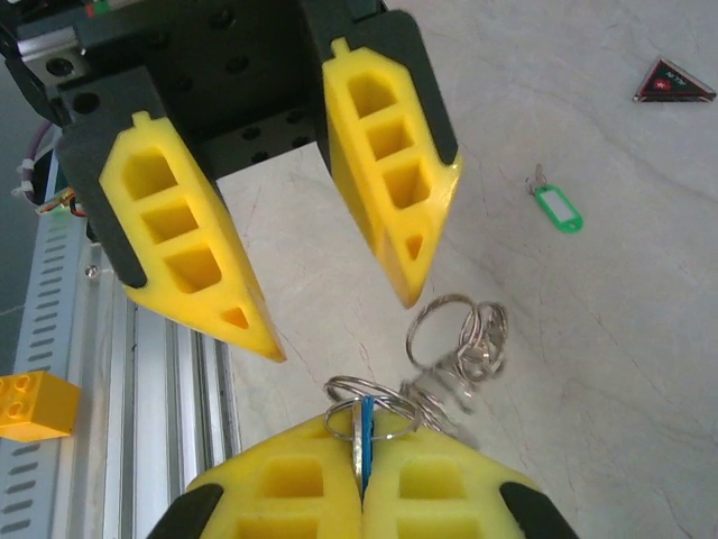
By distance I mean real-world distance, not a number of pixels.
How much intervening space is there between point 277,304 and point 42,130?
322 millimetres

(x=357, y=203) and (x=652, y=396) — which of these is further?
(x=652, y=396)

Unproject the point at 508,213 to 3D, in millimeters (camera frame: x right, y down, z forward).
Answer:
(125, -46, 354)

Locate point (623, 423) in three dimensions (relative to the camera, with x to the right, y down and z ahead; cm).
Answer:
(16.4, 9.3, 26.7)

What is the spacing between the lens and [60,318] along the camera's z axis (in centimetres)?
33.4

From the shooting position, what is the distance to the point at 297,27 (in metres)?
0.115

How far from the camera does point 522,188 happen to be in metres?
0.367

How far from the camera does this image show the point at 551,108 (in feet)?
1.356

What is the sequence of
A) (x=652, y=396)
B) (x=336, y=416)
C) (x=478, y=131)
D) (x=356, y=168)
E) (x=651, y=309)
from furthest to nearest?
(x=478, y=131)
(x=651, y=309)
(x=652, y=396)
(x=356, y=168)
(x=336, y=416)

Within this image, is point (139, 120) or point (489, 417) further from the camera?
point (489, 417)

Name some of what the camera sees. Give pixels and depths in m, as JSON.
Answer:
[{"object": "green key", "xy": [558, 208], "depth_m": 0.351}, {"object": "blue key", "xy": [366, 436], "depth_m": 0.073}]

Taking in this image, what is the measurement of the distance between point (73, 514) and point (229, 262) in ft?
0.856

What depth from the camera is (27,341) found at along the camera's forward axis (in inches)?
12.81

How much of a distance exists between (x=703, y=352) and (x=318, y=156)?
0.327 metres

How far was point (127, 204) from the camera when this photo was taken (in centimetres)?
9.8

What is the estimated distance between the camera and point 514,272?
1.072 feet

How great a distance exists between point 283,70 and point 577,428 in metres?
0.261

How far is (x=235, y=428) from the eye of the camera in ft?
0.932
